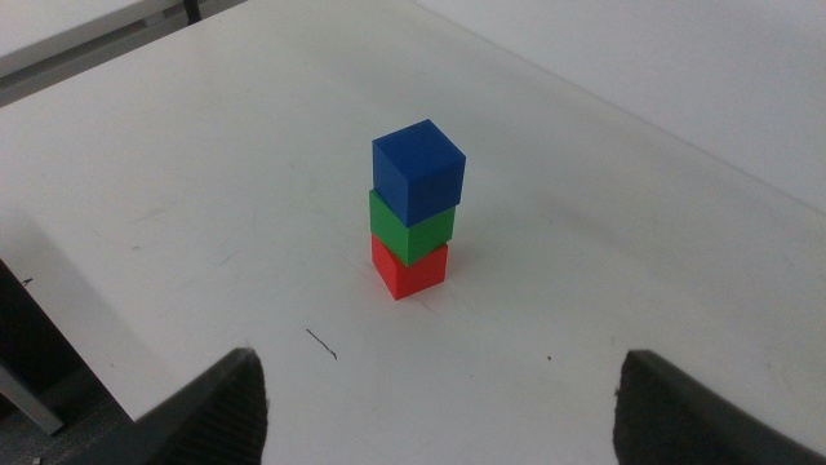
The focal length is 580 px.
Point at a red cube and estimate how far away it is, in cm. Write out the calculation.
Pixel: (411, 278)
Opposite edges: (376, 266), (444, 274)
Size in pixels = sqrt((444 - 376)^2 + (274 - 266)^2) = 68 px
Actual size ≈ 6.1 cm
Depth = focal length * actual size / size in pixels = 580 * 6.1 / 68 = 52.0 cm
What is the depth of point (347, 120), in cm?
66.4
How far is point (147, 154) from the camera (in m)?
0.618
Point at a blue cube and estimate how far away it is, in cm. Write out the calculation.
Pixel: (417, 156)
Opposite edges: (400, 129), (438, 213)
Size in pixels = sqrt((438 - 400)^2 + (213 - 129)^2) = 92 px
Actual size ≈ 6.7 cm
Depth = focal length * actual size / size in pixels = 580 * 6.7 / 92 = 42.2 cm
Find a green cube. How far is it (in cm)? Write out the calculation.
Pixel: (414, 240)
Opposite edges: (371, 223), (448, 240)
Size in pixels = sqrt((448 - 371)^2 + (240 - 223)^2) = 79 px
Actual size ≈ 6.4 cm
Depth = focal length * actual size / size in pixels = 580 * 6.4 / 79 = 47.0 cm
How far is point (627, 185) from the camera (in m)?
0.628
